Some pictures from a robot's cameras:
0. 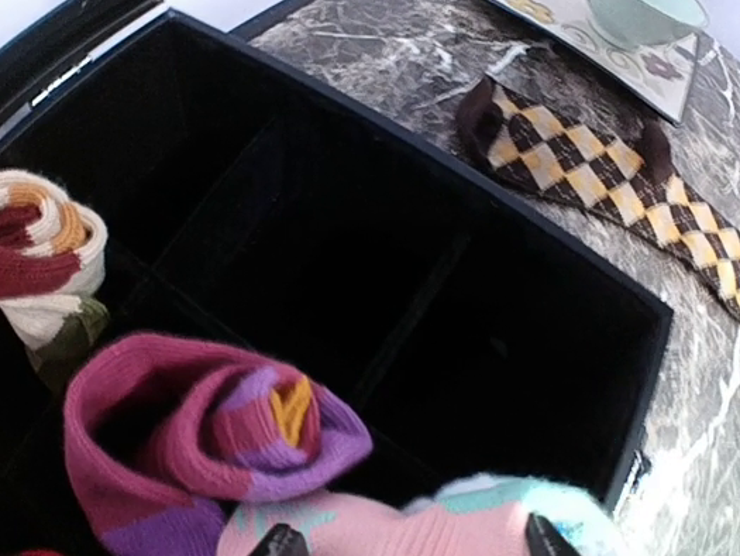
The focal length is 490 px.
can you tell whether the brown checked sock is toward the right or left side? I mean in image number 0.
right
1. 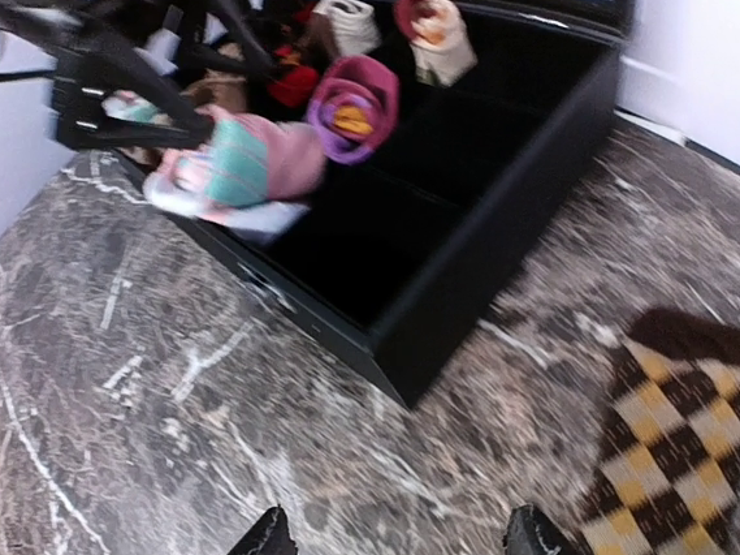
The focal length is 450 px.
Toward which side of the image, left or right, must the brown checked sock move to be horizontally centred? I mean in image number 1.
left
